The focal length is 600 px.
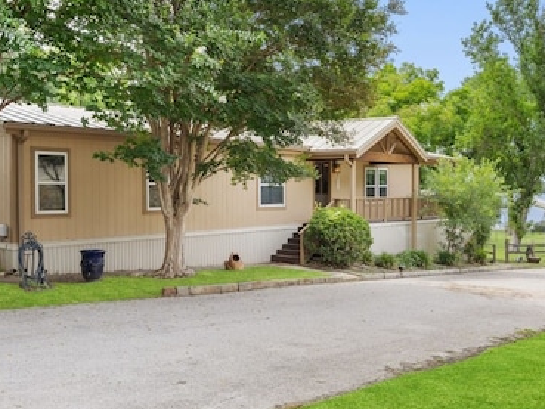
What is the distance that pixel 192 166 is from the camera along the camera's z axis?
14.0 meters

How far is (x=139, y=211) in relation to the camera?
15.4 meters

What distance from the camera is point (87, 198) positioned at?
46.9 ft

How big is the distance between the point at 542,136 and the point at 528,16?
545cm

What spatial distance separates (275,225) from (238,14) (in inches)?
328

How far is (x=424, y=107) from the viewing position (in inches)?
1467

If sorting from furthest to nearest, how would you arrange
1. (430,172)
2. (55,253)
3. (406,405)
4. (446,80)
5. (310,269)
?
(446,80) > (430,172) > (310,269) > (55,253) > (406,405)

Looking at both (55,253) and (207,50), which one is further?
(55,253)

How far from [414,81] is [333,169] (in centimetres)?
2050

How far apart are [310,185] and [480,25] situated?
14.2 m

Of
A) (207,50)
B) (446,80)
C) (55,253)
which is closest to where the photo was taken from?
(207,50)

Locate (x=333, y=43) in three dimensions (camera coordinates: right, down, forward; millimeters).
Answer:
(1328, -3523, 13210)

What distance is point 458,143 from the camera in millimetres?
30408

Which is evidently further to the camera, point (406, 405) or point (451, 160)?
point (451, 160)

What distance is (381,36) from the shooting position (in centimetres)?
1410

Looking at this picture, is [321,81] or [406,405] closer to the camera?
[406,405]

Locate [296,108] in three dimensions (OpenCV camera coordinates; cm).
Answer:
(51, -207, 1300)

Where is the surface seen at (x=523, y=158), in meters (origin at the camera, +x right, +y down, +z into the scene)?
(11.33, -2.07, 27.12)

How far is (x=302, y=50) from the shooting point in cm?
1318

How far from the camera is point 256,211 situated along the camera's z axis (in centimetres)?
1833

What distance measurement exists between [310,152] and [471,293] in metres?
8.44

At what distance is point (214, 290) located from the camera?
12.4 meters

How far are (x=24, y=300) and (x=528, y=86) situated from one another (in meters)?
24.0
